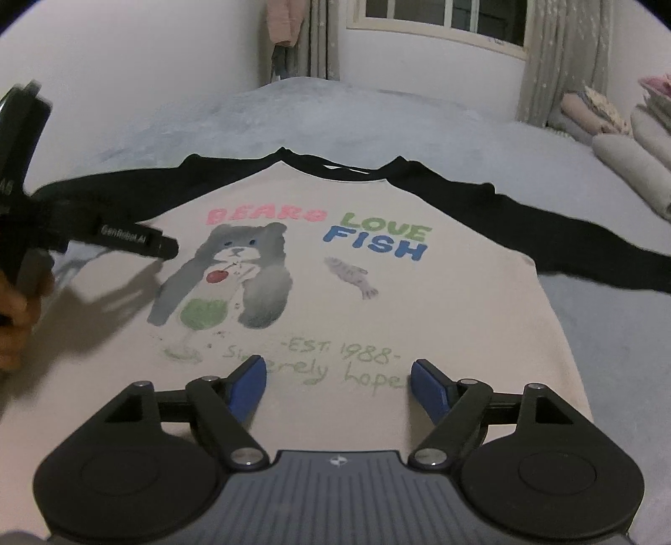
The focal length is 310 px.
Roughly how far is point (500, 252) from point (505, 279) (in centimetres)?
3.7

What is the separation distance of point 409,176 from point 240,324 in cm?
26.3

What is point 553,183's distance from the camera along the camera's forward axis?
1.438 ft

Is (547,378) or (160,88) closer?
(547,378)

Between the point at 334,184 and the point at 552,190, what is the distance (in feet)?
1.222

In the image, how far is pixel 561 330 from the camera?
0.551ft

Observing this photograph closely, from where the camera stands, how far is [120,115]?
98.0 cm

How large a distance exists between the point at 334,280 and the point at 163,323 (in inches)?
4.54

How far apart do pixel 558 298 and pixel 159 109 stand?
175.7 centimetres

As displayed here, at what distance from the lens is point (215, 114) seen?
2.147 feet

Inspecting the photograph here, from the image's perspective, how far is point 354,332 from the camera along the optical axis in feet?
0.570

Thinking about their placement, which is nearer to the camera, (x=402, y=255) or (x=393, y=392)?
(x=393, y=392)

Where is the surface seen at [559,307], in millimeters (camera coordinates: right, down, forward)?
(172, 13, 198)

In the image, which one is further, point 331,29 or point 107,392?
point 331,29

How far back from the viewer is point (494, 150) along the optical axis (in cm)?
54.0

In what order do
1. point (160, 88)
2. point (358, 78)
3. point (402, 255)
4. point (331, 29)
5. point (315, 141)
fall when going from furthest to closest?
1. point (358, 78)
2. point (331, 29)
3. point (160, 88)
4. point (315, 141)
5. point (402, 255)

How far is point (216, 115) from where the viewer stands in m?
0.647

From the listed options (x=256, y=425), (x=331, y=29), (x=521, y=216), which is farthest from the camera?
(x=331, y=29)

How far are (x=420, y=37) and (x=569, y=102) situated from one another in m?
1.219

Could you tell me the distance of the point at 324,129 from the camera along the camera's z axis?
0.532 m

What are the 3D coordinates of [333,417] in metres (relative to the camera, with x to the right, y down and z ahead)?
(-0.002, 0.058, 0.135)

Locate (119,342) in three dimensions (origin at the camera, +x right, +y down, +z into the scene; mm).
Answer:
(-135, 32, 156)

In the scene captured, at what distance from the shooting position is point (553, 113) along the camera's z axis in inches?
65.38
